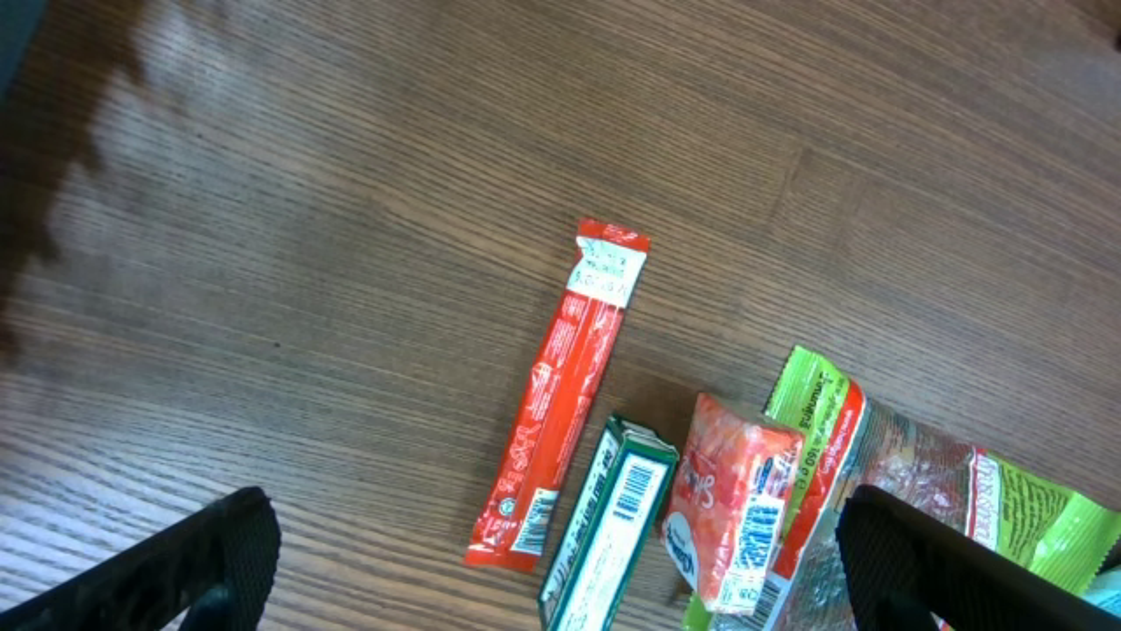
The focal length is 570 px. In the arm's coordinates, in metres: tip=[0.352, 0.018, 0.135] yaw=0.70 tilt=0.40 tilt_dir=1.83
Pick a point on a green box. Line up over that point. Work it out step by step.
Green box: pixel (627, 479)
Spot straight below the gripper: (497, 362)
Offset right in the picture ~ 0.048 m
Offset up in the picture ~ -0.042 m
Picture right, in the arm's axes = (cos(yaw), sin(yaw)) = (cos(0.70), sin(0.70)) = (0.765, 0.644)
Picture up, in the arm's axes = (-sin(yaw), cos(yaw)) = (-0.644, 0.765)
Move = offset right * picture right + offset up * picture up = 0.048 * (0.765, 0.644) + (-0.042) * (-0.644, 0.765) = (0.064, -0.001) m
New position = tip + move = (0.352, 0.018) + (0.064, -0.001) = (0.416, 0.017) m
Length of the move = sqrt(0.064**2 + (-0.001)**2) = 0.064 m
Already lined up (within 0.02 m)? 0.064 >= 0.02, so no
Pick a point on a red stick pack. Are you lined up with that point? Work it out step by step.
Red stick pack: pixel (566, 374)
Spot straight below the gripper: (497, 362)
Offset right in the picture ~ 0.028 m
Offset up in the picture ~ -0.004 m
Picture right, in the arm's axes = (cos(yaw), sin(yaw)) = (cos(0.70), sin(0.70)) = (0.765, 0.644)
Picture up, in the arm's axes = (-sin(yaw), cos(yaw)) = (-0.644, 0.765)
Move = offset right * picture right + offset up * picture up = 0.028 * (0.765, 0.644) + (-0.004) * (-0.644, 0.765) = (0.024, 0.015) m
New position = tip + move = (0.352, 0.018) + (0.024, 0.015) = (0.376, 0.033) m
Length of the move = sqrt(0.024**2 + 0.015**2) = 0.028 m
Lined up (within 0.02 m)? 0.028 >= 0.02, so no
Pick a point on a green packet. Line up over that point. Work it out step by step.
Green packet: pixel (1013, 510)
Spot straight below the gripper: (497, 362)
Offset right in the picture ~ 0.237 m
Offset up in the picture ~ -0.071 m
Picture right, in the arm's axes = (cos(yaw), sin(yaw)) = (cos(0.70), sin(0.70)) = (0.765, 0.644)
Picture up, in the arm's axes = (-sin(yaw), cos(yaw)) = (-0.644, 0.765)
Move = offset right * picture right + offset up * picture up = 0.237 * (0.765, 0.644) + (-0.071) * (-0.644, 0.765) = (0.227, 0.098) m
New position = tip + move = (0.352, 0.018) + (0.227, 0.098) = (0.579, 0.116) m
Length of the move = sqrt(0.227**2 + 0.098**2) = 0.247 m
Already lined up (within 0.02 m)? 0.247 >= 0.02, so no
